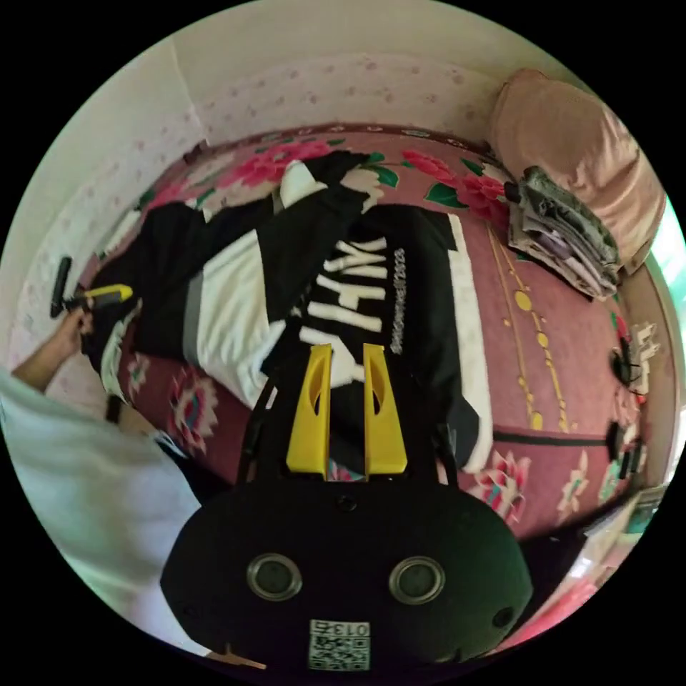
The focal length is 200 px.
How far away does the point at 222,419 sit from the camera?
1.067 ft

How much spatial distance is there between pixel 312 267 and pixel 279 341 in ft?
0.514

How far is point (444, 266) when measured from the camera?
13.70 inches

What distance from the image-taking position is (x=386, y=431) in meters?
0.070

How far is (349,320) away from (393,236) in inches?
8.52

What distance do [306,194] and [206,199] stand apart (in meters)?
0.582

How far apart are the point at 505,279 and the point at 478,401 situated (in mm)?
329

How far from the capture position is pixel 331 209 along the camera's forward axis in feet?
1.358

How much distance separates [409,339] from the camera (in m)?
0.302

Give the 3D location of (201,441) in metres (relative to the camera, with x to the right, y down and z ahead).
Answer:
(-0.287, 0.188, 0.314)

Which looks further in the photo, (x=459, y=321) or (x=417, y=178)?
(x=417, y=178)

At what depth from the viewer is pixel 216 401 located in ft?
1.106

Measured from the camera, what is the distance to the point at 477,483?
25.3cm

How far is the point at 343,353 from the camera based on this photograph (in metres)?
0.311

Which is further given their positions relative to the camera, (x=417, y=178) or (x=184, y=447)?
(x=417, y=178)

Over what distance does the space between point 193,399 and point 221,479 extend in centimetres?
17.3

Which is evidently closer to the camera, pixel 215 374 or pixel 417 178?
pixel 215 374

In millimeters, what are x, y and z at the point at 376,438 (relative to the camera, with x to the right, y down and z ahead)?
(11, 33, 68)

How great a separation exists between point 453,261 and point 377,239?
0.545 feet

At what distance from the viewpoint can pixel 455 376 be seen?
0.925ft

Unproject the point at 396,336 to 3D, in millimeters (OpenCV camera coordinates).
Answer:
(80, -17, 309)
